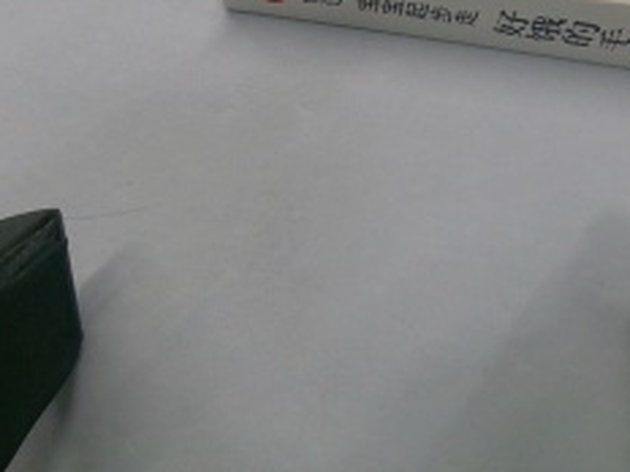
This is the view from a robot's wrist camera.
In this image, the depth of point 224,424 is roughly 3.6 inches.
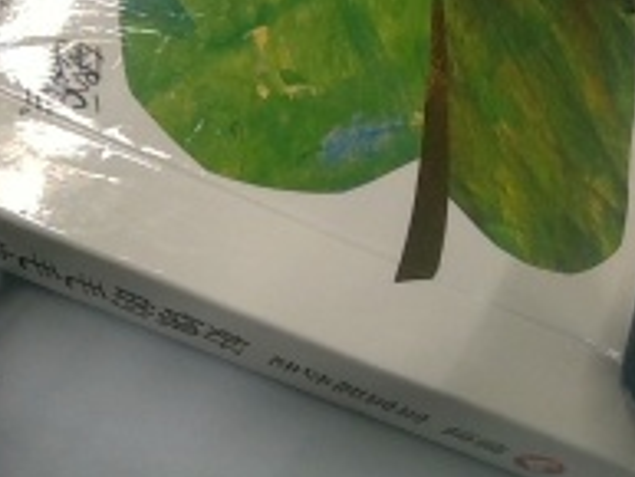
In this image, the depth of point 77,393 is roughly 3.7 inches.
